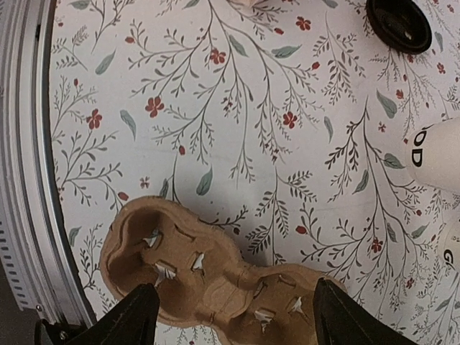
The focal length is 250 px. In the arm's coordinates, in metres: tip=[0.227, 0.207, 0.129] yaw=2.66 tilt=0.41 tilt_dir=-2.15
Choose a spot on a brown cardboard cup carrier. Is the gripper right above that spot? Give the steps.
Brown cardboard cup carrier: pixel (159, 244)
Spot straight below the gripper: (229, 239)
Gap right in the image ≈ -0.064 m
Gap up in the image ≈ -0.016 m
Image right, in the arm's axes = (cos(yaw), sin(yaw)) = (cos(2.66), sin(2.66)) = (-0.886, 0.463)
Image up, in the arm's axes = (-sin(yaw), cos(yaw)) = (-0.463, -0.886)
Move = gap right · image right + gap up · image up = -0.064 · (-0.886, 0.463) + (-0.016) · (-0.463, -0.886) = (0.064, -0.015) m
Target = tip + move = (0.227, 0.207) + (0.064, -0.015) = (0.291, 0.192) m
Length of the move = √(0.064² + (-0.015)²) = 0.066 m
Lined up (within 0.02 m)? 0.066 ≥ 0.02, so no
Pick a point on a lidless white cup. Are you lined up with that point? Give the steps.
Lidless white cup: pixel (433, 146)
Spot straight below the gripper: (229, 239)
Gap right in the image ≈ 0.189 m
Gap up in the image ≈ 0.066 m
Image right, in the arm's axes = (cos(yaw), sin(yaw)) = (cos(2.66), sin(2.66)) = (-0.886, 0.463)
Image up, in the arm's axes = (-sin(yaw), cos(yaw)) = (-0.463, -0.886)
Move = gap right · image right + gap up · image up = 0.189 · (-0.886, 0.463) + 0.066 · (-0.463, -0.886) = (-0.198, 0.029) m
Target = tip + move = (0.227, 0.207) + (-0.198, 0.029) = (0.029, 0.236) m
Length of the move = √((-0.198)² + 0.029²) = 0.200 m
Lined up (within 0.02 m)? 0.200 ≥ 0.02, so no
